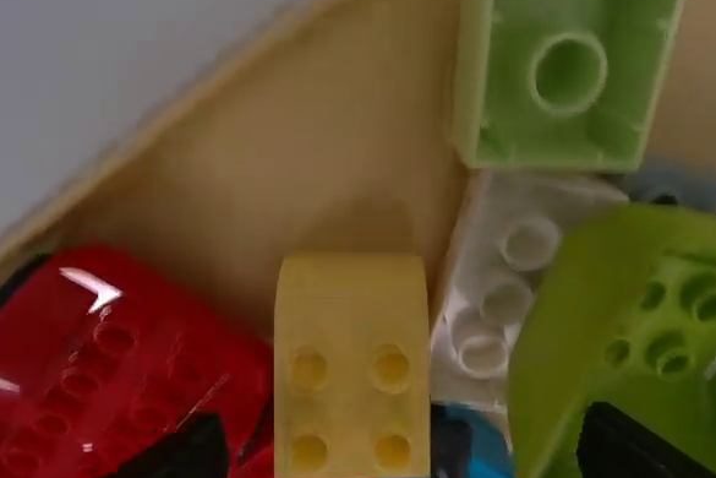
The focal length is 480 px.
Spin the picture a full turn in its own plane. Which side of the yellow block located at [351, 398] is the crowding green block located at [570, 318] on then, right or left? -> Right.
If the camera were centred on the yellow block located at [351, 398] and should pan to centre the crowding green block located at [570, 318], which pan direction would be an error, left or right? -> Left.
